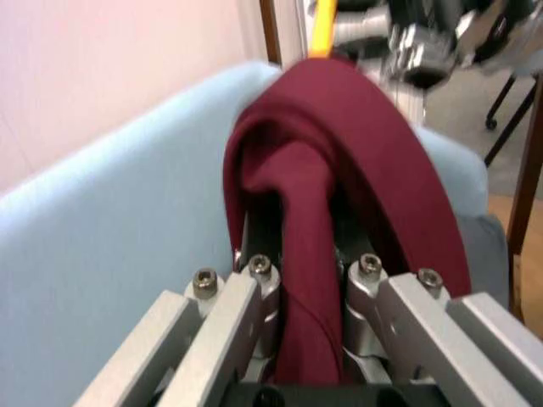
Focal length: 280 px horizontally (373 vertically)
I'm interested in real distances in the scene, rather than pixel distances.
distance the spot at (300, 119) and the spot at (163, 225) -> 578 mm
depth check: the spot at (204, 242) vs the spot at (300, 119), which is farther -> the spot at (204, 242)
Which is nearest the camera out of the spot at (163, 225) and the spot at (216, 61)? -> the spot at (163, 225)
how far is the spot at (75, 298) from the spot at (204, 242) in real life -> 290 mm
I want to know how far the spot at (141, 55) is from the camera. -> 727 mm
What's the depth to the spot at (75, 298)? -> 511 mm
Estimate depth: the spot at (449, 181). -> 666 mm
